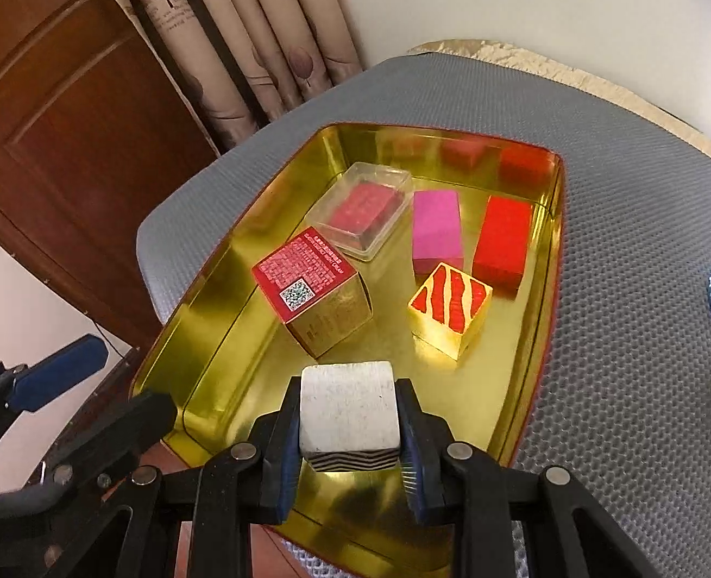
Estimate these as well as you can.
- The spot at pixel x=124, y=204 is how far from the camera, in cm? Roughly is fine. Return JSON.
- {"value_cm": 63}
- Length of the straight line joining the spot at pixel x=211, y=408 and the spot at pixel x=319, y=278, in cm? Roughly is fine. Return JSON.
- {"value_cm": 10}
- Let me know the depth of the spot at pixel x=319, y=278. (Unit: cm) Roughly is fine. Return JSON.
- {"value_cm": 16}
